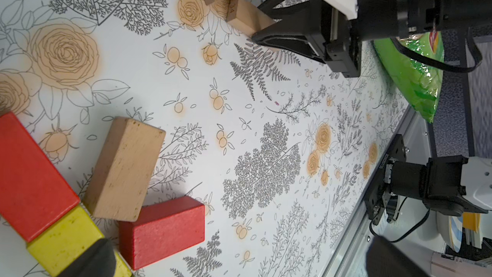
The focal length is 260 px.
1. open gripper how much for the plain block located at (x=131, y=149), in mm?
38 millimeters
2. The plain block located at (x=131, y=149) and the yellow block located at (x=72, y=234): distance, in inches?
2.1 inches
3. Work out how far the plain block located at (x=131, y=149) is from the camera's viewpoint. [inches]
6.7 inches
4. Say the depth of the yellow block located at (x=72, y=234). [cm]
14.9 centimeters
